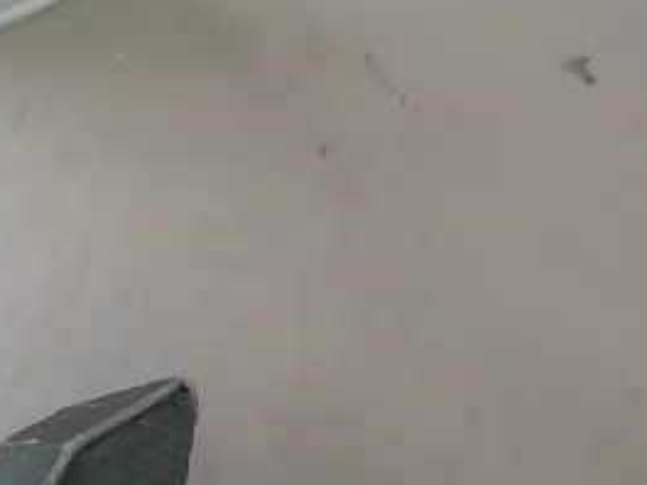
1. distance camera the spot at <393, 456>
That's 125 millimeters.
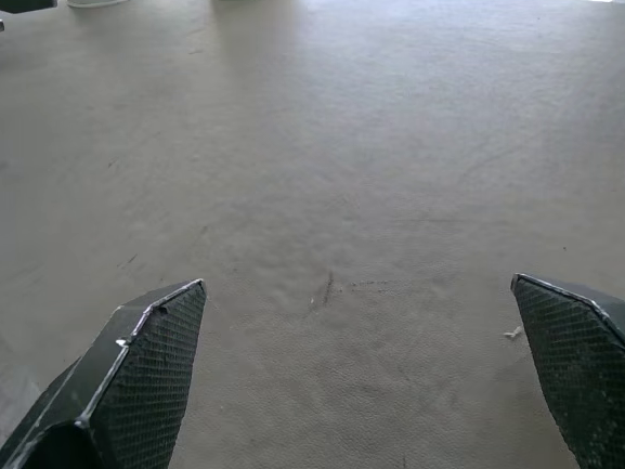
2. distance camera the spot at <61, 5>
That's 371 millimeters.
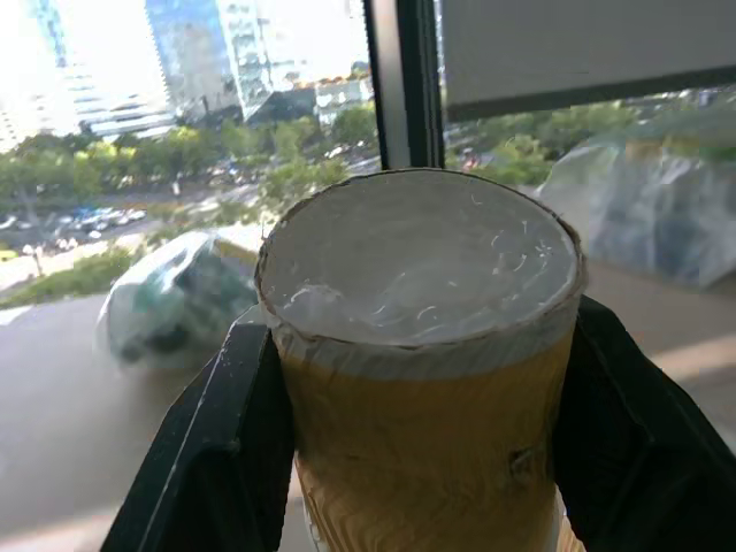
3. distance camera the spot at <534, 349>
That's 61 millimeters.
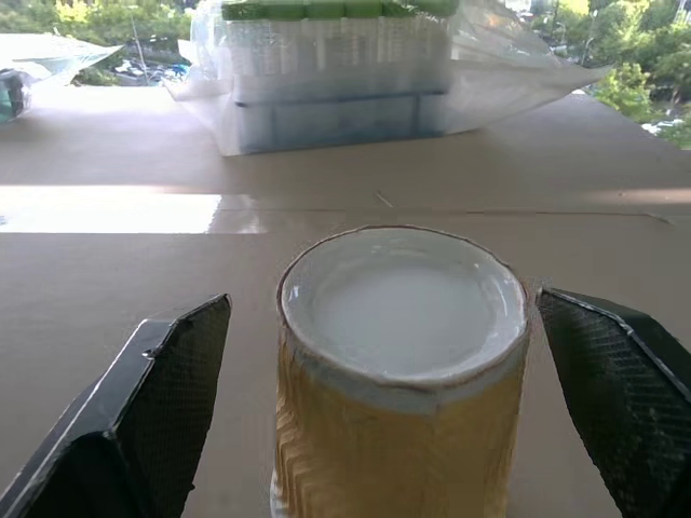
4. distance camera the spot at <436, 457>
That's 77 millimeters.
